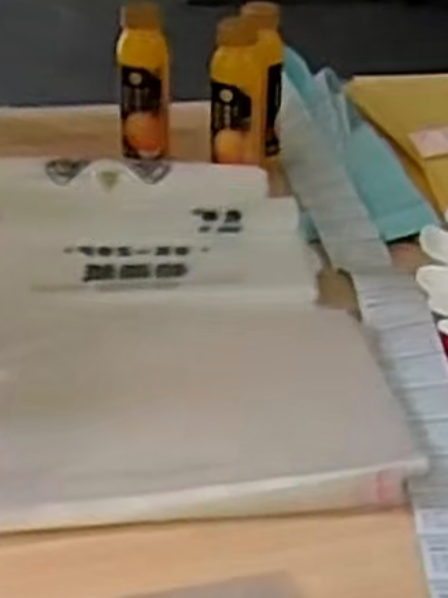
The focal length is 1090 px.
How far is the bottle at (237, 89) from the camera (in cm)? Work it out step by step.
Opposite edges: (237, 15), (236, 164)
Physical size ≈ 15.2 cm
Apparent size = sqrt((237 - 236)^2 + (164 - 15)^2) = 149 px
Distance = focal length * physical size / apparent size = 1090 * 15.2 / 149 = 111.2 cm
